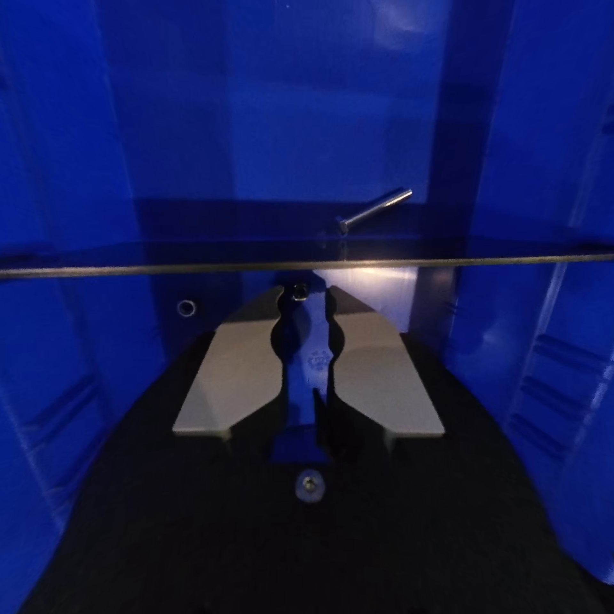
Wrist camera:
Please tell me whether pixel (468, 100) or pixel (560, 564) is farther from the camera.
Answer:
Pixel (468, 100)
What's the range from the camera to pixel (182, 316) in millimetres?
Answer:
143 millimeters
What's the distance from my viewpoint to pixel (324, 398) in millimetres?
Answer:
178 millimeters
